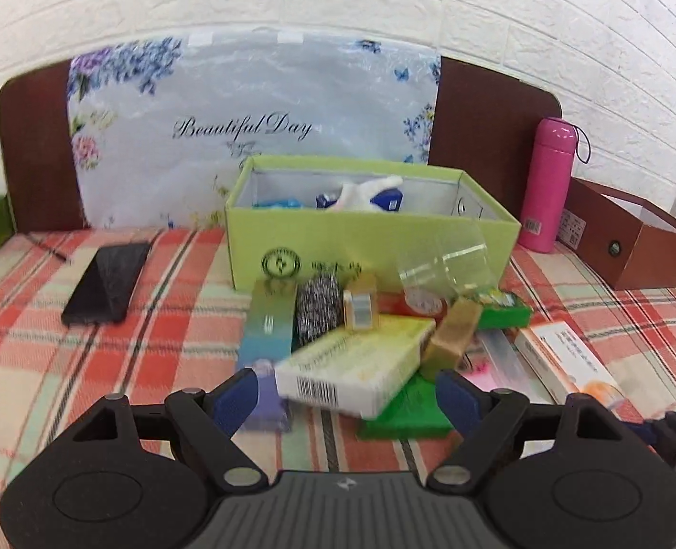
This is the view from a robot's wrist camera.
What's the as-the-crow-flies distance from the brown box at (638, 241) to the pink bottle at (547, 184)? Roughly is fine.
Approximately 16 centimetres.
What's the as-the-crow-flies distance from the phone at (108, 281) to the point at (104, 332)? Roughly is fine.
Approximately 7 centimetres.
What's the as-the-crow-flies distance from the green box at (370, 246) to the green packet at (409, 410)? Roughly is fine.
Approximately 15 centimetres.
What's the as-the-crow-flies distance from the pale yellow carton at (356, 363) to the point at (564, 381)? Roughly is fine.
Approximately 18 centimetres.
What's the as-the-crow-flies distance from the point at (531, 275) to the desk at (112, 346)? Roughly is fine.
Approximately 47 centimetres.
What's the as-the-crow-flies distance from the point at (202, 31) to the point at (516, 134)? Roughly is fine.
Approximately 44 centimetres.
